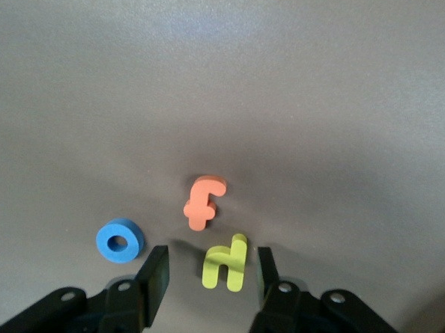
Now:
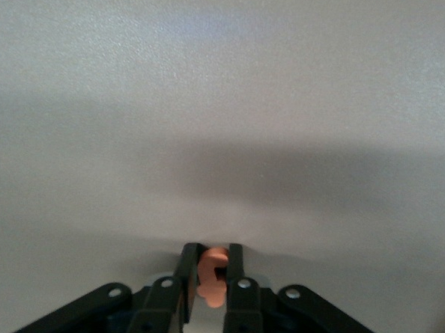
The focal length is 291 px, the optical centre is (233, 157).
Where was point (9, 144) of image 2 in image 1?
[41, 21]
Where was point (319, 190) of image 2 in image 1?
[343, 144]
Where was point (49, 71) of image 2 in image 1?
out of view
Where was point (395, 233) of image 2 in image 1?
[403, 204]
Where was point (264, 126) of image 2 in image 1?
[306, 64]
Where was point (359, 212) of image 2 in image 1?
[376, 175]
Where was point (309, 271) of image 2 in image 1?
[310, 221]
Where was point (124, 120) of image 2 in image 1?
[167, 24]
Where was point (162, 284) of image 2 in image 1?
on the gripper
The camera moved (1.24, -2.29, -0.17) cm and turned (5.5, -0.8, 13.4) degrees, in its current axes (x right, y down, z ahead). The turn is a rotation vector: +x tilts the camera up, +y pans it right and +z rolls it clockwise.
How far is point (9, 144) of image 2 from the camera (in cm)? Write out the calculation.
In image 1: (41, 21)
Lens distortion: small
Corrected for the turn = (41, 21) rotated by (-5.5, 0.8, -13.4) degrees = (31, 99)
Disparity in y = 99 - 144 = -45 px
Pixels from centre = 99 - 157 = -58 px
Depth = (focal length * move down - pixels from centre * move ahead) / disparity = (291 * (-2.29) - (-58) * (-0.17)) / (-45) = (-666.39 - 9.86) / (-45) = -676.25 / (-45) = 15.0 cm
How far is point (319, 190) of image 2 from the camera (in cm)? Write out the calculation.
In image 1: (343, 144)
Lens distortion: small
Corrected for the turn = (343, 144) rotated by (-5.5, 0.8, -13.4) degrees = (344, 146)
Disparity in y = 146 - 190 = -44 px
Pixels from centre = 146 - 157 = -11 px
Depth = (focal length * move down - pixels from centre * move ahead) / disparity = (291 * (-2.29) - (-11) * (-0.17)) / (-44) = (-666.39 - 1.87) / (-44) = -668.26 / (-44) = 15.2 cm
